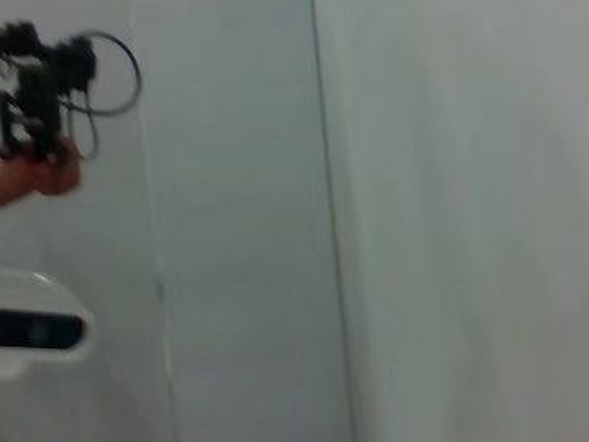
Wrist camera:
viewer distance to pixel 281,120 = 2.0 meters.
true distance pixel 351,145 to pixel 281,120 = 0.2 meters.
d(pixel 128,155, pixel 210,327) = 0.4 meters.
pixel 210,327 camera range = 2.0 meters.
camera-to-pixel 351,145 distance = 1.8 meters.
